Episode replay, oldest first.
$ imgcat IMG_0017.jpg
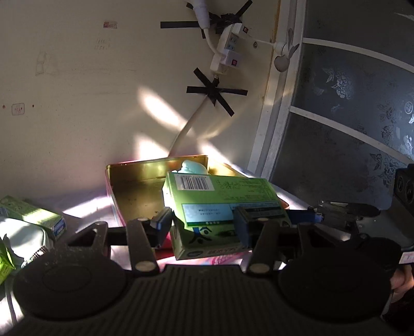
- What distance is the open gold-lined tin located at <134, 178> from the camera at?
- 18.5 inches
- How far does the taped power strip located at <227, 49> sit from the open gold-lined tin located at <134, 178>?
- 15.7 inches
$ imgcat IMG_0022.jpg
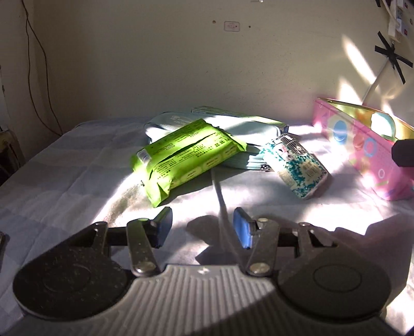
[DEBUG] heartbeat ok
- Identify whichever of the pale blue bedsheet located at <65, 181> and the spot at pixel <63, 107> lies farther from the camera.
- the spot at pixel <63, 107>
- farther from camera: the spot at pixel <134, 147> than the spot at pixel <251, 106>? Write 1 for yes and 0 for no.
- 0
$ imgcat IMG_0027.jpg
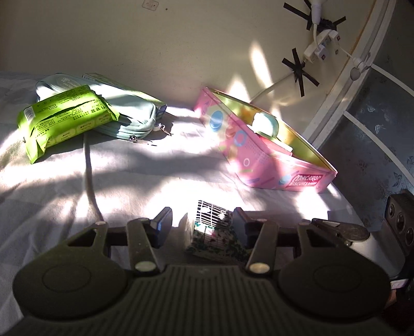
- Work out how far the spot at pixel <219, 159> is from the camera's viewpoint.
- 12.8 inches
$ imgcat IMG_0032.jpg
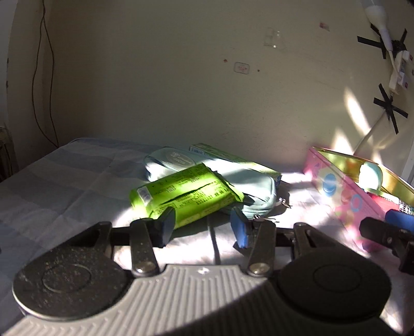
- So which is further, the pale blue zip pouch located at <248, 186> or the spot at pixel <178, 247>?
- the pale blue zip pouch located at <248, 186>
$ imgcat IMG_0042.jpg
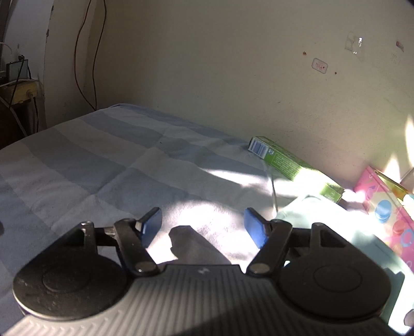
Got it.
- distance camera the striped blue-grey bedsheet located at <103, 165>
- 8.5 inches
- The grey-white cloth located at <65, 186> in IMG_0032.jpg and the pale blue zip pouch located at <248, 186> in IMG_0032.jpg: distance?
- 11.5 inches
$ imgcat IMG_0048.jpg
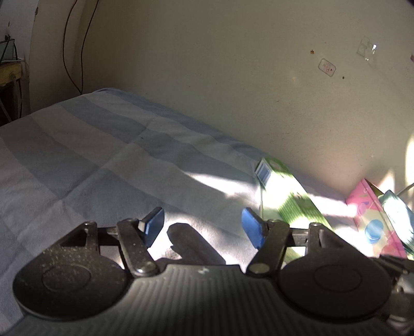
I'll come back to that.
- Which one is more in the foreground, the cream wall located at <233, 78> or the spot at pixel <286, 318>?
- the spot at pixel <286, 318>
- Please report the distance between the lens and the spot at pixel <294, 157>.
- 14.7 inches
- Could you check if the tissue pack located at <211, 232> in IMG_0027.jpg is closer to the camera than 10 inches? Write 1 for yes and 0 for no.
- 1
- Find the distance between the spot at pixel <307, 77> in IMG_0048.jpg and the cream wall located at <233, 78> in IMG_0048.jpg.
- 5.6 inches
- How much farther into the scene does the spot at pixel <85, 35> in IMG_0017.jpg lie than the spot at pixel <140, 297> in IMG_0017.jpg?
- 8.8 inches
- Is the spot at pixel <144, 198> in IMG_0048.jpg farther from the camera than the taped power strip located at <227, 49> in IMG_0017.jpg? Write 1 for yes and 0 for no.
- 0
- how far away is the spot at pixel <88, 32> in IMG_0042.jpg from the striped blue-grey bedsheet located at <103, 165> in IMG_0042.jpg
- 16.4 inches
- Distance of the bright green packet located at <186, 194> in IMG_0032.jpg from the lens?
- 9.1 inches
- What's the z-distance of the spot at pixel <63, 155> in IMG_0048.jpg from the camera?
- 7.2 inches
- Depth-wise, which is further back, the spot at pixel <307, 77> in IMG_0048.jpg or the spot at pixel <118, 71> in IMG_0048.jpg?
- the spot at pixel <118, 71> in IMG_0048.jpg
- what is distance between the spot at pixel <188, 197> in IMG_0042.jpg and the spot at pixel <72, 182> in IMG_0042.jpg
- 5.2 inches
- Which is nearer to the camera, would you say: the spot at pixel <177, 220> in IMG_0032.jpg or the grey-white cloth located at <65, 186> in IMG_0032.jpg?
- the spot at pixel <177, 220> in IMG_0032.jpg
